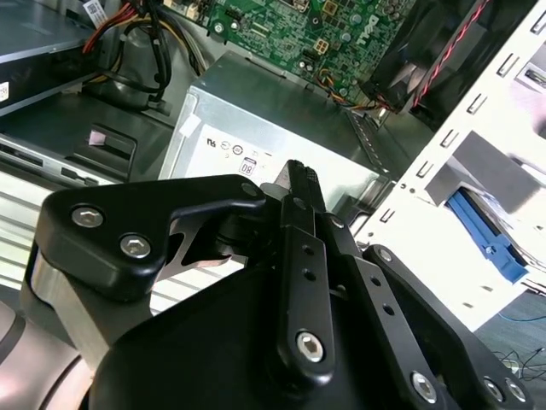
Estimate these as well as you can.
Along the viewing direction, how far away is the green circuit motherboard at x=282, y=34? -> The green circuit motherboard at x=282, y=34 appears at a camera distance of 30.4 centimeters.
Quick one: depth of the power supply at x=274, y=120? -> In this image, the depth of the power supply at x=274, y=120 is roughly 21.3 centimeters.
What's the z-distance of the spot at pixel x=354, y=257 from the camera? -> The scene depth at the spot at pixel x=354, y=257 is 10.0 centimeters.
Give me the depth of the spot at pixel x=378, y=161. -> The camera's distance to the spot at pixel x=378, y=161 comes out to 23.8 centimeters.
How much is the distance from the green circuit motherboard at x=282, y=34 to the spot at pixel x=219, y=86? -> A straight line from the green circuit motherboard at x=282, y=34 to the spot at pixel x=219, y=86 would be 12.4 centimeters long.
